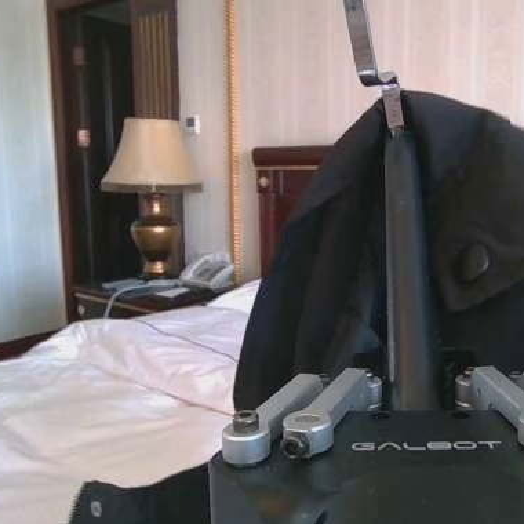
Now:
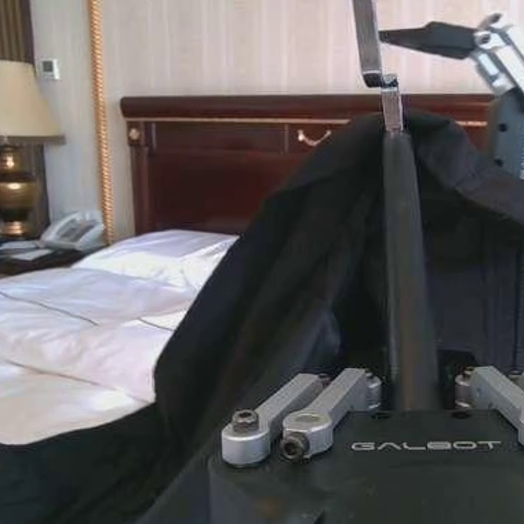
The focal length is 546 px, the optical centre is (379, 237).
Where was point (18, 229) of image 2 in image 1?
[160, 268]
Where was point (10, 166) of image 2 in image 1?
[156, 211]
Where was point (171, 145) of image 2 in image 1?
[296, 191]
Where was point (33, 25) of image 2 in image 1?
[180, 87]
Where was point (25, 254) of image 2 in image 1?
[167, 291]
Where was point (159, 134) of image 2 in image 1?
[286, 181]
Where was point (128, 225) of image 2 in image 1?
[255, 266]
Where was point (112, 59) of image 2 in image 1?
[246, 114]
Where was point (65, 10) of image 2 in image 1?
[207, 72]
